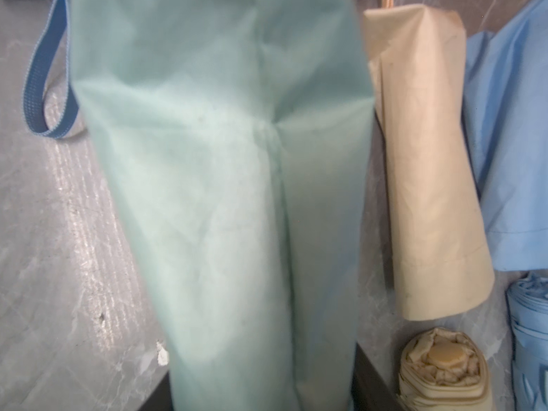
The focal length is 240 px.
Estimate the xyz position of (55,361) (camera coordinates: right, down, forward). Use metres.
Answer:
(-0.116, 0.077, 0.126)

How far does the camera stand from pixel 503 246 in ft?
0.530

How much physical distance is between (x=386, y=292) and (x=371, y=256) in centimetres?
2.8

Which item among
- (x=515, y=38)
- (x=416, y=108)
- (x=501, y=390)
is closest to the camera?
(x=416, y=108)

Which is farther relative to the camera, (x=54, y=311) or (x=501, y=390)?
(x=501, y=390)

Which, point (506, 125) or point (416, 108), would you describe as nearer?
point (416, 108)

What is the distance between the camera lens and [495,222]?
164 mm

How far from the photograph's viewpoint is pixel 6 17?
0.373 feet

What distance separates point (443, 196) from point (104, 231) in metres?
0.188

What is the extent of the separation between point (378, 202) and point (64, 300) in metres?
0.195

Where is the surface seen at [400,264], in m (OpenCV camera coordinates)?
(0.078, 0.034, 0.146)

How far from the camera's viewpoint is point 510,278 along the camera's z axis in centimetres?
20.4

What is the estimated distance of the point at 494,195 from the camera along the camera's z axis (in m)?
0.164

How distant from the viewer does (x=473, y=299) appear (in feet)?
0.477

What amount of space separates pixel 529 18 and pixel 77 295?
0.304 meters

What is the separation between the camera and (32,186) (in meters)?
0.120

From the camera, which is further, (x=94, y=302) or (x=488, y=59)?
(x=488, y=59)

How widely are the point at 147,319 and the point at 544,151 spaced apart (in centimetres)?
26.3

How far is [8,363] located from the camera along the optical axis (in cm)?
12.1

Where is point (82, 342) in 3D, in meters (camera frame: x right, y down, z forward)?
(-0.103, 0.069, 0.129)

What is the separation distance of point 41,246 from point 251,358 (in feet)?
0.438

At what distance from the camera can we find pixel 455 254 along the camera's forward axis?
14.0 cm

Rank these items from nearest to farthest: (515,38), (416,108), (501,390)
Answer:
(416,108), (515,38), (501,390)
